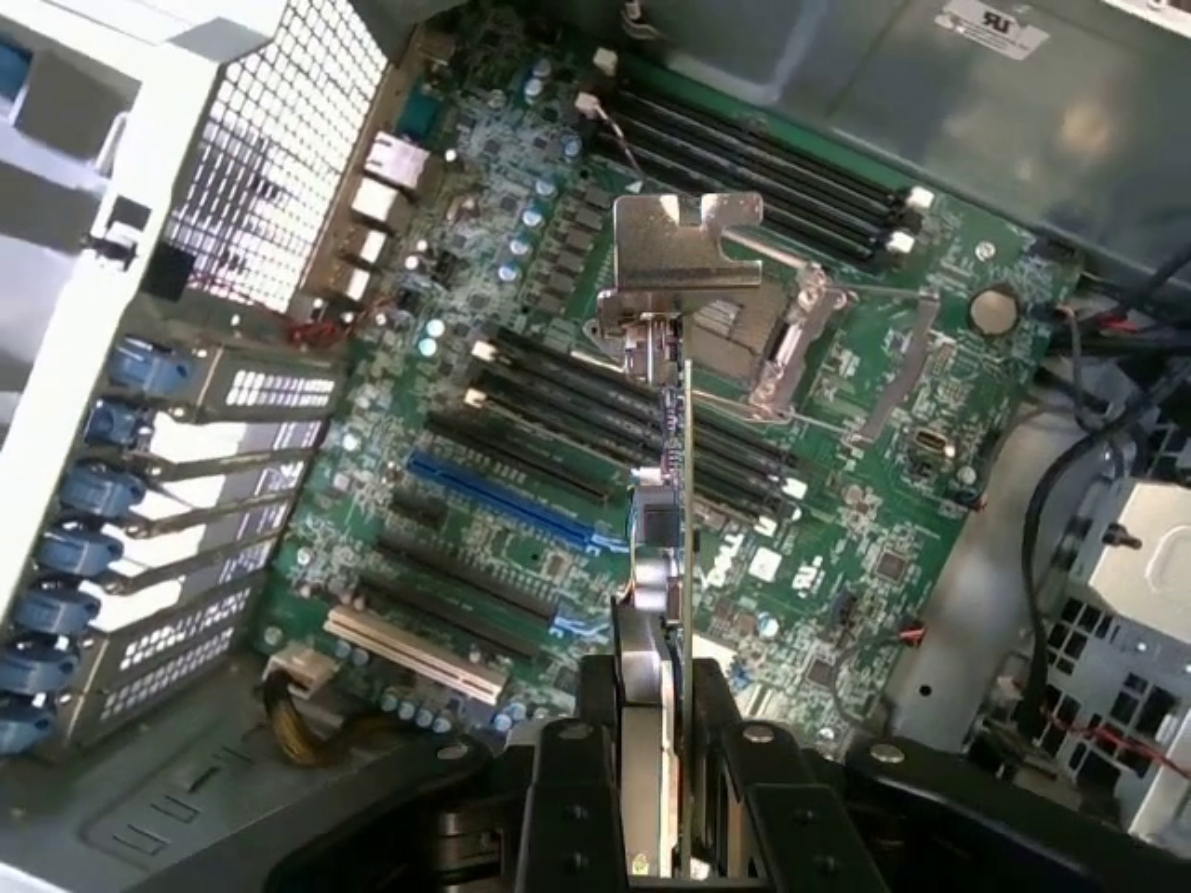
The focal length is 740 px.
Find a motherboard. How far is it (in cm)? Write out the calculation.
Position in the image: (453, 562)
Edges: (357, 326), (952, 548)
Size in pixels = √((952 - 357)² + (548 - 326)²) = 635 px
Actual size ≈ 28.9 cm
Distance = focal length × actual size / size in pixels = 740 × 28.9 / 635 = 33.7 cm
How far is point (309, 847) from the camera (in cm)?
7.8
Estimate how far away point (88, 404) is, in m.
0.190
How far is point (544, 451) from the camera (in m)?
0.336
